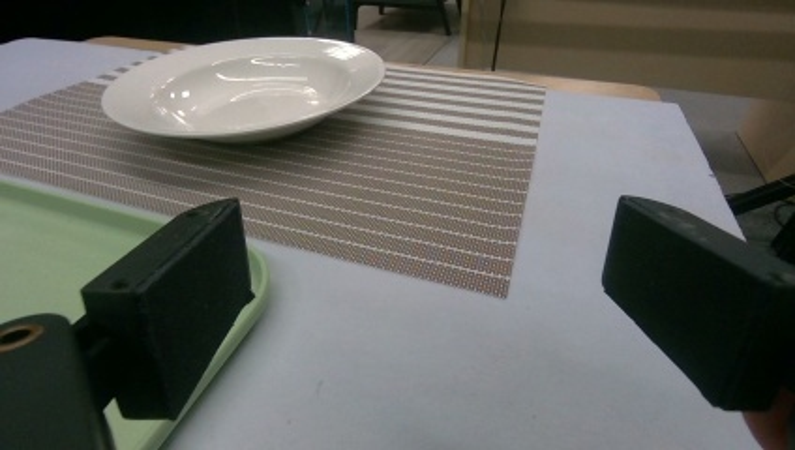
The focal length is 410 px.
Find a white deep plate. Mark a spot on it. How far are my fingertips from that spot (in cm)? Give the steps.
Where the fingertips would meet: pixel (429, 248), depth ≈ 11.2 cm
White deep plate: pixel (246, 89), depth ≈ 37.3 cm
Ahead = object depth − fingertip depth = 37.3 − 11.2 = 26.1 cm
Right of the fingertips ≈ -14.7 cm
Down from the fingertips ≈ -13.1 cm
Straight-line distance = √(ahead² + right² + down²) = √(26.1² + (-14.7)² + (-13.1)²) = 32.7 cm
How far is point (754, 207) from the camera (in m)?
1.148
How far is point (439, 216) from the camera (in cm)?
23.6
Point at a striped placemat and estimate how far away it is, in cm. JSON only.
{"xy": [387, 192], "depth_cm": 25.6}
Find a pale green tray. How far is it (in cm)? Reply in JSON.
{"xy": [68, 237], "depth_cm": 22.0}
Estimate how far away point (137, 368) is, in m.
0.065
